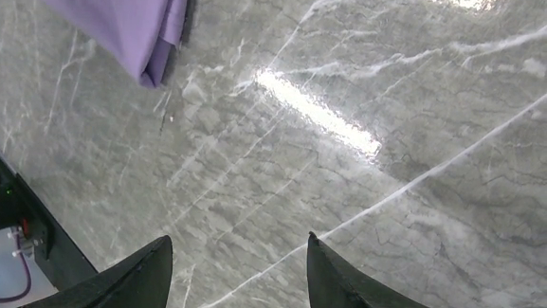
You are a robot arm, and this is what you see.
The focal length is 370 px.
Prompt: What left-right shift would put the TCP in line with the lilac cloth located at 133,12? [m]
Response: left by 0.084

Prompt: Question for the scene: gripper goes 0.4 m ahead in its facing direction — is the lilac cloth located at 133,12 still beyond it? True or false?
Response: False.

